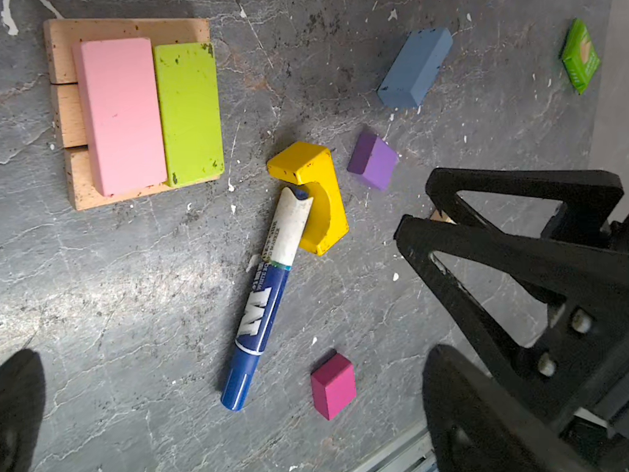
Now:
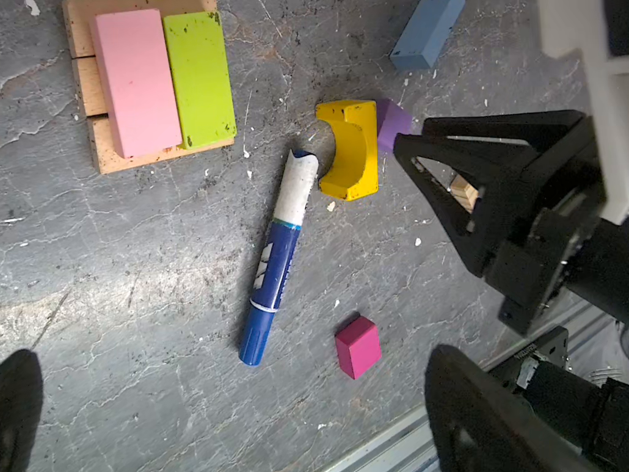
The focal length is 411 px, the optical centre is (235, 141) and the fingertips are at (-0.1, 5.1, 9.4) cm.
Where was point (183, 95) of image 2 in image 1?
[170, 129]
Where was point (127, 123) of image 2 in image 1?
[110, 159]
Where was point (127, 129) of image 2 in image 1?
[109, 165]
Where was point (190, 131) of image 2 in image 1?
[176, 168]
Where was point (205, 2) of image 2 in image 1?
[198, 30]
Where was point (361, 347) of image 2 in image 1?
[336, 387]
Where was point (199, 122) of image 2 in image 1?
[186, 158]
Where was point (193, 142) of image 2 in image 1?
[178, 179]
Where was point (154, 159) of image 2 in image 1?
[135, 195]
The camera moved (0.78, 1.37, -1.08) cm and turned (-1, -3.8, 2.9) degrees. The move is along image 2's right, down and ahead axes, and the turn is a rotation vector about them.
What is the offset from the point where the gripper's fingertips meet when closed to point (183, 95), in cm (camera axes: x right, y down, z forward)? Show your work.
Match in image 1: (170, 129)
Lens distortion: small, but non-square pixels can throw off triangulation
Estimated depth ≈ 19.8 cm
Right of the camera ≈ -2.5 cm
Down from the camera ≈ -2.0 cm
From the fingertips = (right, down, depth) - fingertips = (-2.5, -2.0, 19.8) - (-0.1, 5.1, 9.4) = (-2.4, -7.1, 10.4) cm
Between the fingers? no
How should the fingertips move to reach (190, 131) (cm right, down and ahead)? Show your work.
Match in image 1: (176, 168)
Lens distortion: small, but non-square pixels can throw off triangulation
Estimated depth ≈ 20.2 cm
Right of the camera = (x - centre x) × depth / focal length = (190 - 235) × 20.2 / 411 = -2.2 cm
Down from the camera = (y - centre y) × depth / focal length = (131 - 141) × 20.2 / 411 = -0.5 cm
From the fingertips = (right, down, depth) - fingertips = (-2.2, -0.5, 20.2) - (-0.1, 5.1, 9.4) = (-2.1, -5.6, 10.8) cm
Between the fingers? no
